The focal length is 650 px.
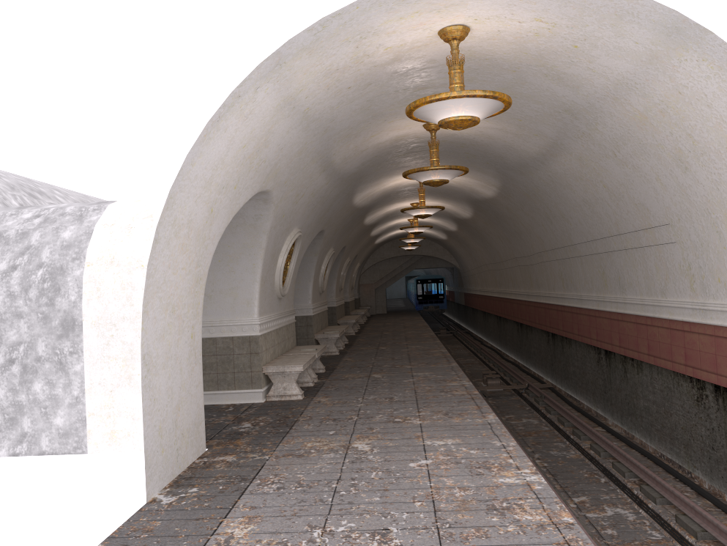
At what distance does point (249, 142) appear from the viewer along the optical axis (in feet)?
20.6

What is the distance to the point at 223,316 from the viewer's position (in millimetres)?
9495

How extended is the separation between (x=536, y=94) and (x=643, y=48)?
2.16 m

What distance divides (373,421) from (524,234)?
9.26m

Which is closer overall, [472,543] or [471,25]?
[472,543]

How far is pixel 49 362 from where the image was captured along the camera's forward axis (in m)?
6.85

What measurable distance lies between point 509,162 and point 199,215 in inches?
274

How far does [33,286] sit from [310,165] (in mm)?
3825

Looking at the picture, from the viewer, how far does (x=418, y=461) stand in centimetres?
590

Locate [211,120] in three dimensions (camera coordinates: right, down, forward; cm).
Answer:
(-121, -122, 518)

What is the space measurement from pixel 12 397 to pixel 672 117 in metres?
7.36

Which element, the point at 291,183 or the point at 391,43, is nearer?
the point at 391,43

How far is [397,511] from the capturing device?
4623mm

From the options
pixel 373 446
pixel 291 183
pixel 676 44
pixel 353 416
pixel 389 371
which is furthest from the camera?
pixel 389 371

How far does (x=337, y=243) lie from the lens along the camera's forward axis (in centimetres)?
1778

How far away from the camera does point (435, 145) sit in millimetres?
9823

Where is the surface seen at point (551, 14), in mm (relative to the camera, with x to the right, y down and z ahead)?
(1654, -2273, 5713)

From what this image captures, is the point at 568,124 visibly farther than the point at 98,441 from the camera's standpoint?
Yes

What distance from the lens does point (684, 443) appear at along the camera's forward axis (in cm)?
853

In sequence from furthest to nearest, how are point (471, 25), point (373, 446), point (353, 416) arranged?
point (353, 416) → point (373, 446) → point (471, 25)

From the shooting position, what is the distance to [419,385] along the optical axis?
33.5ft

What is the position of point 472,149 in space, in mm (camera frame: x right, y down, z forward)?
(1924, -2183, 11456)

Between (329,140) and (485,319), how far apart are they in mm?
20118
